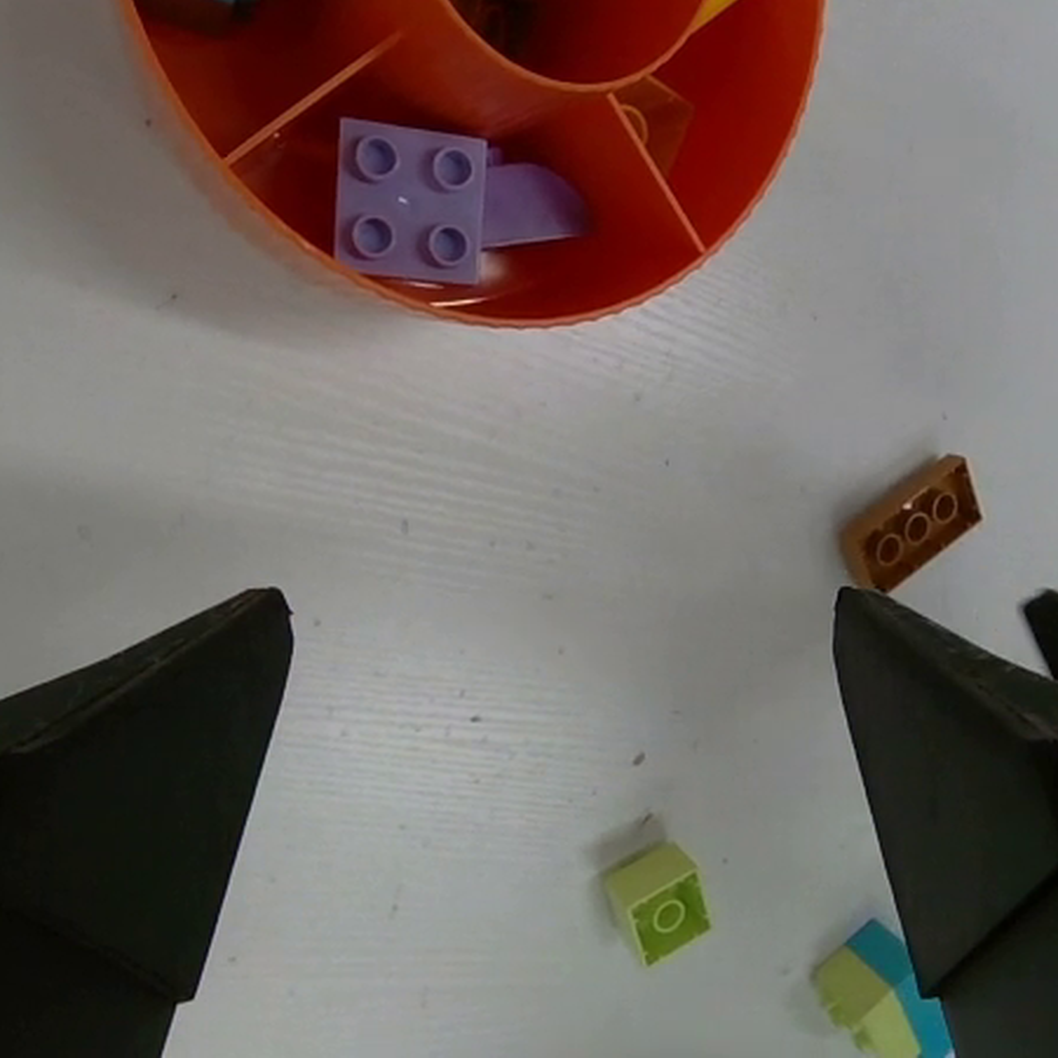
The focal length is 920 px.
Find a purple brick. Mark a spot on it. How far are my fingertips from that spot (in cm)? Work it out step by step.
Where the fingertips would meet: pixel (554, 608), depth ≈ 14.9 cm
Purple brick: pixel (409, 207), depth ≈ 19.5 cm
Forward = object depth − fingertip depth = 19.5 − 14.9 = 4.6 cm
Right of the fingertips ≈ -3.3 cm
Down from the fingertips ≈ -8.0 cm
Distance = √(forward² + right² + down²) = √(4.6² + (-3.3)² + (-8.0)²) = 9.8 cm
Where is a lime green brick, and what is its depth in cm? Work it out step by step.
Pixel: (655, 892)
Opposite edges: (638, 859), (684, 944)
Size in pixels = √((684 − 638)² + (944 − 859)²) = 97 px
Physical size ≈ 3.8 cm
Depth = focal length × physical size ÷ size in pixels = 920 × 3.8 ÷ 97 = 36.0 cm
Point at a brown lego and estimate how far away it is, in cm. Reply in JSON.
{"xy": [930, 507], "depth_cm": 37.1}
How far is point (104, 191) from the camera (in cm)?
23.6
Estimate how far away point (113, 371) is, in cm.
24.6
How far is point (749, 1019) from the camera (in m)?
0.404
